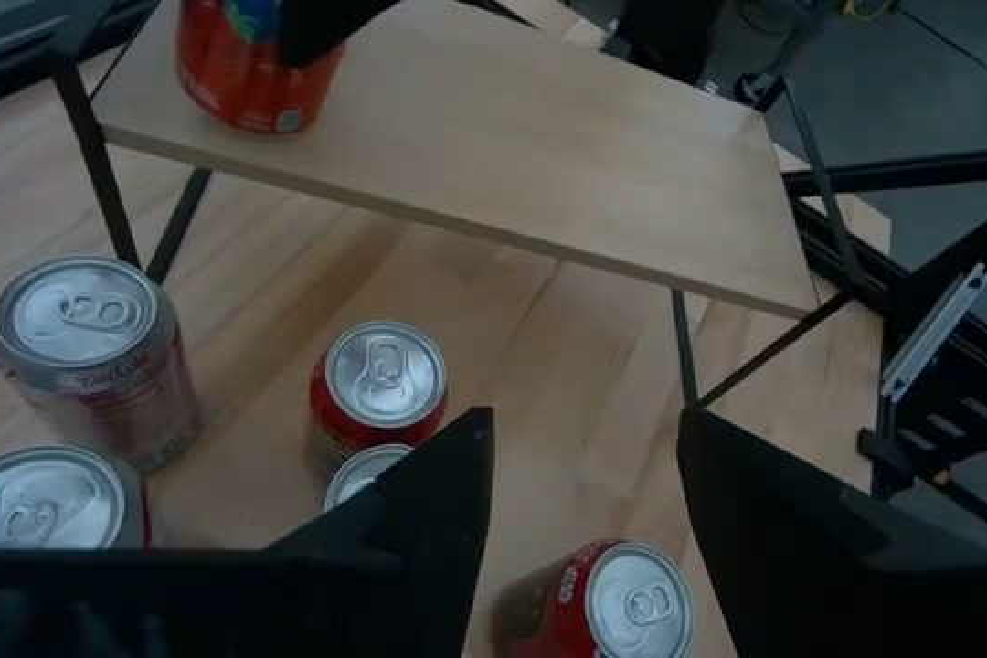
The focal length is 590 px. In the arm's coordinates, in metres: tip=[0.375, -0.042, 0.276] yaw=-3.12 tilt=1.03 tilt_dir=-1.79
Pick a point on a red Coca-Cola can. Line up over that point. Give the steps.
Red Coca-Cola can: at (379, 373)
Spot straight below the gripper: (360, 652)
Offset right in the image ≈ -0.028 m, after correcting for the viewing angle (in raw pixels, the point is right of the landing spot)
Offset up in the image ≈ 0.096 m
Image right, in the arm's axes = (cos(yaw), sin(yaw)) = (cos(-3.12), sin(-3.12)) = (-1.000, -0.022)
Image up, in the arm's axes = (-sin(yaw), cos(yaw)) = (0.022, -1.000)
Move = offset right × image right + offset up × image up = -0.028 × (-1.000, -0.022) + 0.096 × (0.022, -1.000) = (0.030, -0.095) m
Goal = tip + move = (0.375, -0.042) + (0.030, -0.095) = (0.405, -0.137) m
Length of the move = √(0.030² + (-0.095)²) = 0.100 m
Lined up before moving (within 0.02 m)? 0.100 ≥ 0.02, so no
